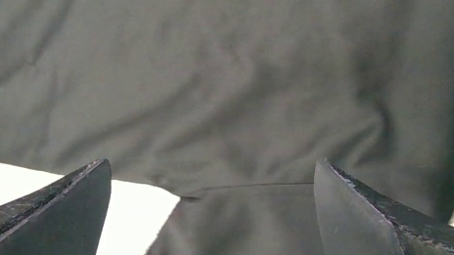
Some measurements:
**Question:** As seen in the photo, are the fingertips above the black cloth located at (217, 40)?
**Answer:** no

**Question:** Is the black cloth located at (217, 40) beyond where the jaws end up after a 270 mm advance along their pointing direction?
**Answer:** no

